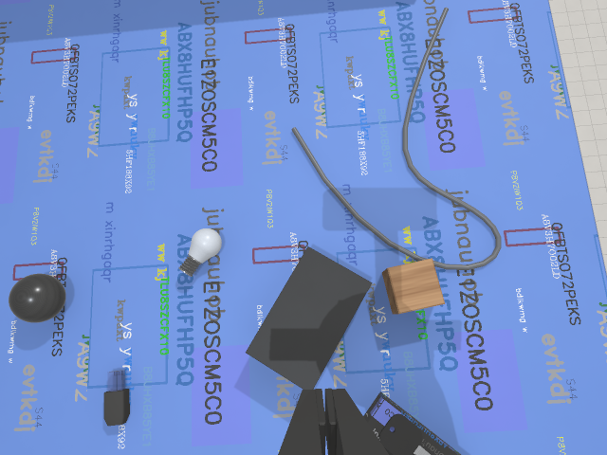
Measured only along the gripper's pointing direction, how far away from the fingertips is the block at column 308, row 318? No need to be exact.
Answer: Still 17 centimetres.
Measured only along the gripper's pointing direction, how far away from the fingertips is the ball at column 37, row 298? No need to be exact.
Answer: Still 19 centimetres.
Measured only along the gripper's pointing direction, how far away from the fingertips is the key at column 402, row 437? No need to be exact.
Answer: Still 13 centimetres.
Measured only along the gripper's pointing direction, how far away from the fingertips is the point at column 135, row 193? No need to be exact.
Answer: Still 26 centimetres.
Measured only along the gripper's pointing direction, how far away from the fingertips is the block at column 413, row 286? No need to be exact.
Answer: Still 17 centimetres.
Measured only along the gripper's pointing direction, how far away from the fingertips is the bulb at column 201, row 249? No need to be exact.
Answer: Still 21 centimetres.
